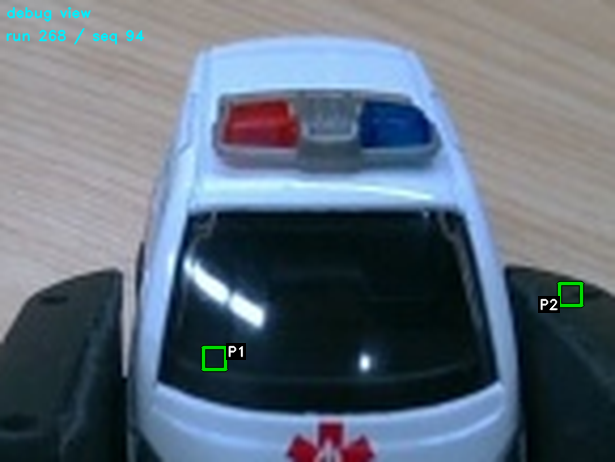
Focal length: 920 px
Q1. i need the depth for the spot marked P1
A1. Approx. 8.2 cm.

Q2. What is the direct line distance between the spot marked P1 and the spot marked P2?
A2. Approx. 3.7 cm.

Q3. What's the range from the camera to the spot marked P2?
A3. Approx. 9.5 cm.

